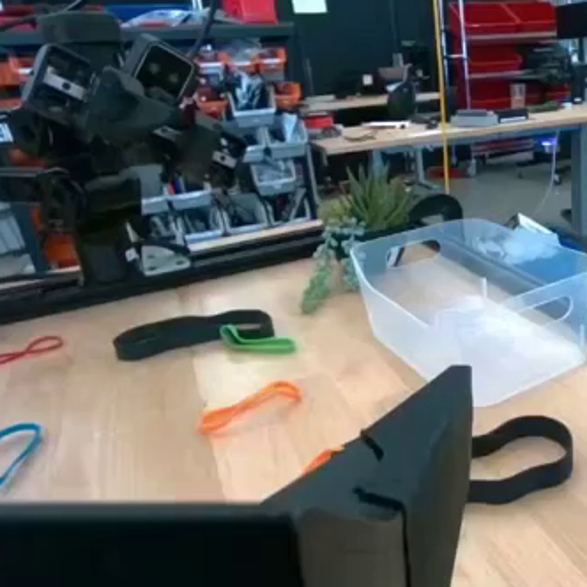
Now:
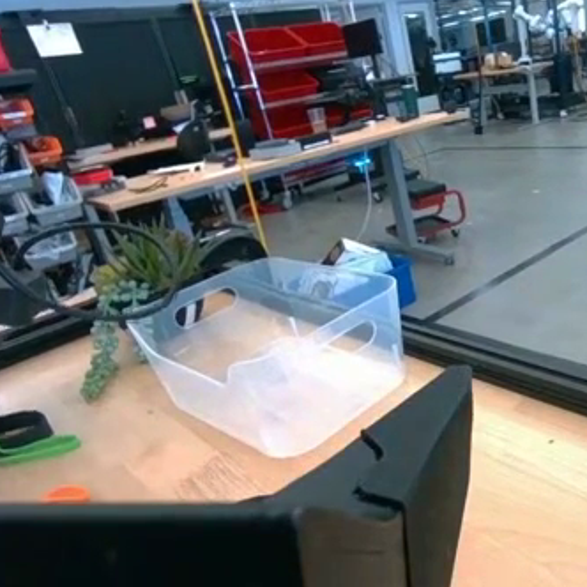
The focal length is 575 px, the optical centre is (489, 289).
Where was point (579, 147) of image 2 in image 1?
out of view
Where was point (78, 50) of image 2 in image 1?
[324, 9]
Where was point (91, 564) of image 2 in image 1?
on the gripper
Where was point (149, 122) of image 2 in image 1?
[367, 80]
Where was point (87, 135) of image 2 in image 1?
[317, 85]
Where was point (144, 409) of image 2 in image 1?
[348, 332]
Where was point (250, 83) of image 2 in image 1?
[460, 53]
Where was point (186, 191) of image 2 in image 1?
[390, 146]
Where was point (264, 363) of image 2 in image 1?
[466, 316]
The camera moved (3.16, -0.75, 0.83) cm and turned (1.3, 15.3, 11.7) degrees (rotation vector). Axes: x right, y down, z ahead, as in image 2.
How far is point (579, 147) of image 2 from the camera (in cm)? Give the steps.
In image 1: out of view, so can't triangulate
Depth ≈ 511.6 cm
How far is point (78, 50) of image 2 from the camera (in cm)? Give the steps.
In image 1: (324, 9)
Lens distortion: too large to triangulate
Depth ≈ 360.7 cm
